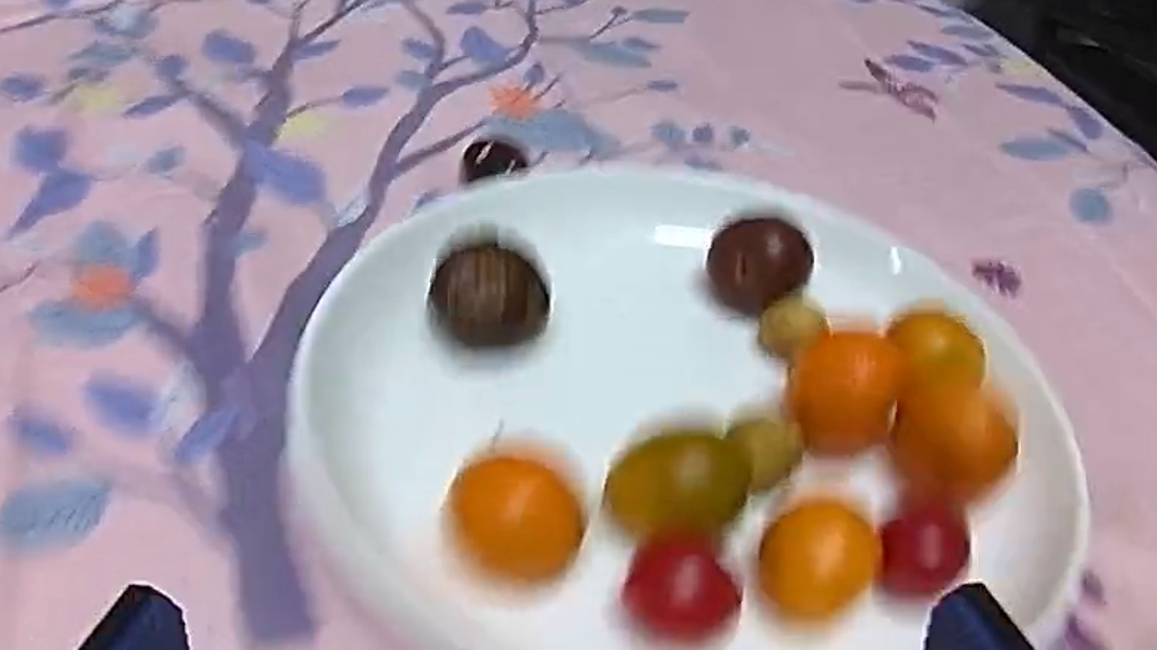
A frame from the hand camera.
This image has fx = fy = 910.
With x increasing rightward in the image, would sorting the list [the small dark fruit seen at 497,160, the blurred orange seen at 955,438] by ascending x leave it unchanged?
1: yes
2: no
1
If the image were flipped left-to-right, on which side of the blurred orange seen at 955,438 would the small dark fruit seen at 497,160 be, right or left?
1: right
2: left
1
